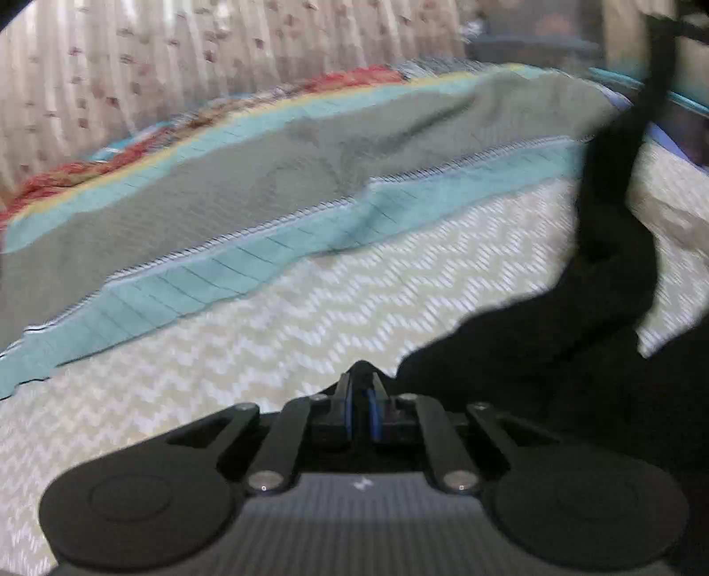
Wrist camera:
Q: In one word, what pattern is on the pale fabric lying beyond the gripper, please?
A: Zigzag
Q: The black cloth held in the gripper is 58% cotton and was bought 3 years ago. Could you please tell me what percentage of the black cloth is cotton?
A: 58%
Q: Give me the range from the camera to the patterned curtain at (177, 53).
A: 708 millimeters
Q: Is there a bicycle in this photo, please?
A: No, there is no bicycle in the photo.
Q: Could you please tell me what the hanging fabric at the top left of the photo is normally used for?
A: Covering a window
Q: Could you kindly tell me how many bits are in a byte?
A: Eight bits
